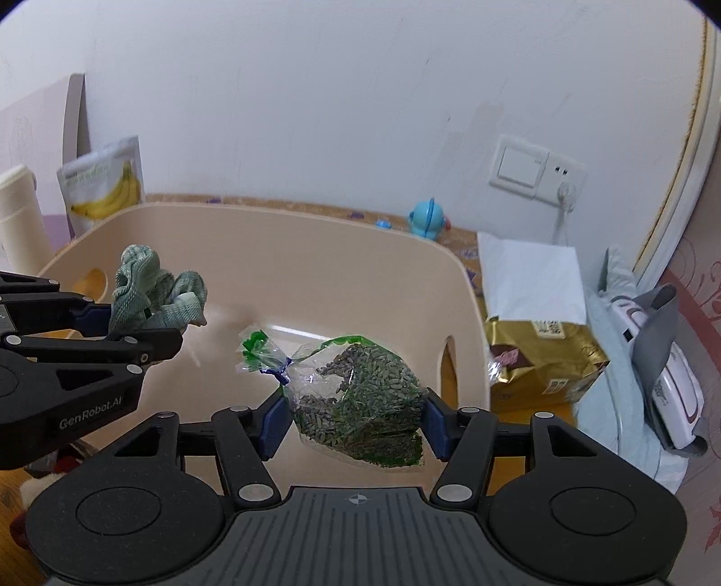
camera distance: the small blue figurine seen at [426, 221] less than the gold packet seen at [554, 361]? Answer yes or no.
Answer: no
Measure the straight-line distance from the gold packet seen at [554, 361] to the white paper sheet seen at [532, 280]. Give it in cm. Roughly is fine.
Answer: ~8 centimeters
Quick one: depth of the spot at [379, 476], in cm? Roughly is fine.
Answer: ~21 centimeters
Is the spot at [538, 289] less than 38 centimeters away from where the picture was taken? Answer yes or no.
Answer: yes
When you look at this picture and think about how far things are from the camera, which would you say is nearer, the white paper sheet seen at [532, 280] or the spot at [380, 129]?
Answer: the white paper sheet seen at [532, 280]
